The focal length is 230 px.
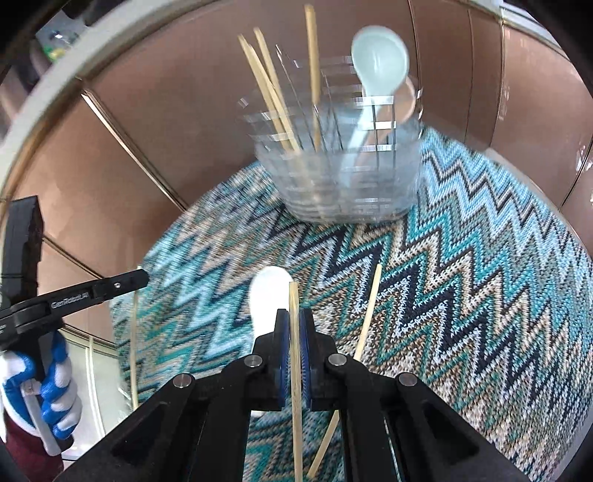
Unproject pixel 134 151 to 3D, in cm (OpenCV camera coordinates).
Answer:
(-23.2, -15.6, 24.7)

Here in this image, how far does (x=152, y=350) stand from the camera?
224 mm

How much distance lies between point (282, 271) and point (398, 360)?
13.9cm

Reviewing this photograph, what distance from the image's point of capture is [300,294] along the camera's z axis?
0.216m

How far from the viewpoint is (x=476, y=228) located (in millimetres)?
195

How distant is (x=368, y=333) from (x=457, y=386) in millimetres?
101

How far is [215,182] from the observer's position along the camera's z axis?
36.1 centimetres

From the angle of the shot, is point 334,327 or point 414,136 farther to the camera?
point 334,327

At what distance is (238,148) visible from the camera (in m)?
0.331

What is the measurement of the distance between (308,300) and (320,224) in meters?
0.087

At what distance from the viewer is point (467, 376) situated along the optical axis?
0.441ft

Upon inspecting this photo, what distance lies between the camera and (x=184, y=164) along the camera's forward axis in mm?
309

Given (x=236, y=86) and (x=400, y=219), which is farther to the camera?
(x=236, y=86)

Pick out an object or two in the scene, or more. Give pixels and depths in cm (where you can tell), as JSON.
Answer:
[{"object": "pale blue spoon", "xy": [378, 63]}, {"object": "white spoon", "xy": [269, 296], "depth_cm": 20.8}, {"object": "clear holder", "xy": [344, 167]}, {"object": "loose chopstick", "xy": [367, 315], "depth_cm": 18.9}]

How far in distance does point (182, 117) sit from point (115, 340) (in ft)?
1.113

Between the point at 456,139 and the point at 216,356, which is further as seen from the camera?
the point at 456,139

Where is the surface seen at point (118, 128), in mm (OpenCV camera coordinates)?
(-242, -181, 206)

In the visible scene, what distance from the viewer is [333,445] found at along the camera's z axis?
140 mm
